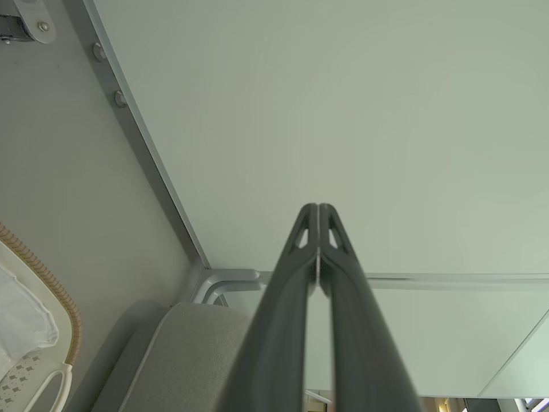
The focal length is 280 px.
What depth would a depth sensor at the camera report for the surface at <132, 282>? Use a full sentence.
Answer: Seen from the camera, the surface at <132, 282> lies at a depth of 71.9 centimetres.
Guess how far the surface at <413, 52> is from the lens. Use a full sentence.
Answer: The surface at <413, 52> appears at a camera distance of 44.3 centimetres.
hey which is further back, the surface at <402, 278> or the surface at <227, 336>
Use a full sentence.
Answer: From the camera's viewpoint, the farther of the surface at <402, 278> and the surface at <227, 336> is the surface at <402, 278>.
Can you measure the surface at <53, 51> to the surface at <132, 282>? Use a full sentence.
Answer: The Euclidean distance from the surface at <53, 51> to the surface at <132, 282> measures 50.5 centimetres.
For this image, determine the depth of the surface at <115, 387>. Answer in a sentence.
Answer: The distance from the camera to the surface at <115, 387> comes out to 58.5 centimetres.
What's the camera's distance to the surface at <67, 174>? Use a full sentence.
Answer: The distance between the lens and the surface at <67, 174> is 55.7 centimetres.
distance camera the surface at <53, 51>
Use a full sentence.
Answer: In this image, the depth of the surface at <53, 51> is roughly 52.1 centimetres.
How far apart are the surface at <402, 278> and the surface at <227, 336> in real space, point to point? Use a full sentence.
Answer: As the crow flies, the surface at <402, 278> to the surface at <227, 336> is 52.3 centimetres.
